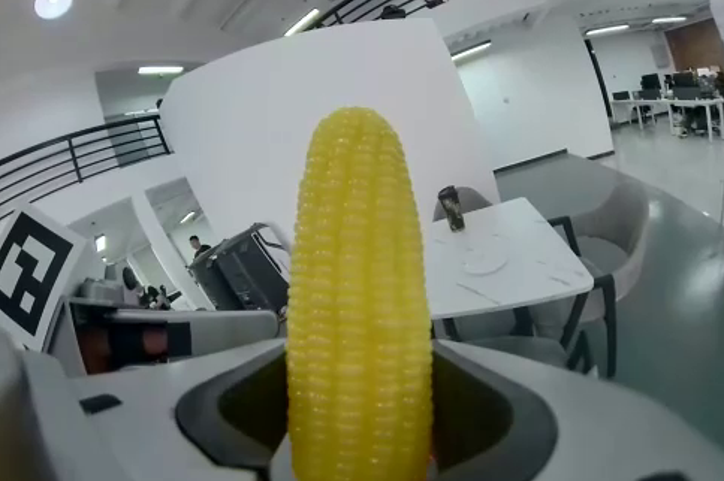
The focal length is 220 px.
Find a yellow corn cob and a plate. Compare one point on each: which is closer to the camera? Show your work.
Yellow corn cob: pixel (359, 314), depth ~ 8.0 cm
Plate: pixel (483, 259), depth ~ 68.6 cm
Comparison: 8.0 < 68.6
Closer: yellow corn cob
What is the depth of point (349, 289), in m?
0.084
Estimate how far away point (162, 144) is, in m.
3.135
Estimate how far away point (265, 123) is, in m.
2.231
